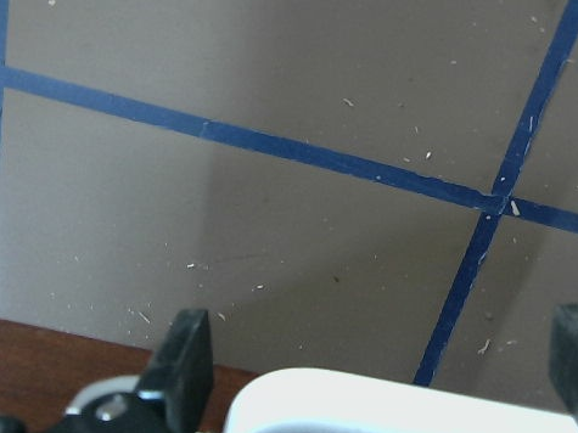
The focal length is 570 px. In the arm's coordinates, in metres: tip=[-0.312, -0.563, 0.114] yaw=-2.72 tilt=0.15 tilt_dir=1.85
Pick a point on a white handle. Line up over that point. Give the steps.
White handle: pixel (403, 420)
Spot straight below the gripper: (374, 170)
Gap right in the picture ~ 0.006 m
Gap up in the picture ~ -0.028 m
Picture right, in the arm's axes = (cos(yaw), sin(yaw)) = (cos(-2.72), sin(-2.72)) = (-0.912, -0.409)
Picture up, in the arm's axes = (-sin(yaw), cos(yaw)) = (0.409, -0.912)
Move = gap right * picture right + gap up * picture up = 0.006 * (-0.912, -0.409) + (-0.028) * (0.409, -0.912) = (-0.017, 0.023) m
Goal = tip + move = (-0.312, -0.563) + (-0.017, 0.023) = (-0.329, -0.540) m
Length of the move = sqrt((-0.017)**2 + 0.023**2) = 0.029 m
Lined up to begin with (within 0.02 m)? 0.029 >= 0.02, so no
